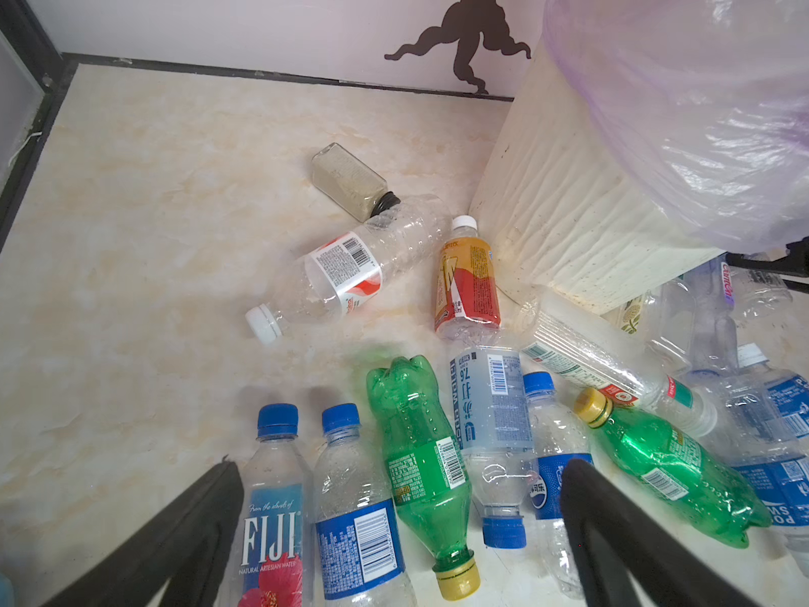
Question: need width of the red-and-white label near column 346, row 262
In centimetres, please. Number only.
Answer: 4.7

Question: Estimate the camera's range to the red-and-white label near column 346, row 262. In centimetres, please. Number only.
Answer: 30.5

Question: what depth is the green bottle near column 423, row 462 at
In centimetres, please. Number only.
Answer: 24.6

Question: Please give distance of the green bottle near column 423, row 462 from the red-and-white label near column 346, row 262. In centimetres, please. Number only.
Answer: 16.6

